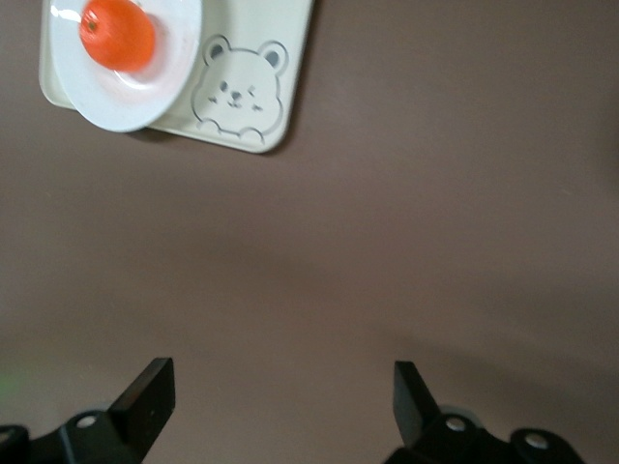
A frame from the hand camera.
What planar nudge makes the fingers point straight at the orange @ (117, 36)? The offset is 7.4 inches to the left and 9.4 inches up.
At what distance from the camera does the orange @ (117, 36) appear? The orange @ (117, 36) sits about 15.2 inches away.
I want to know the distance between the gripper fingertips and the plate @ (107, 101). About 17.4 inches.
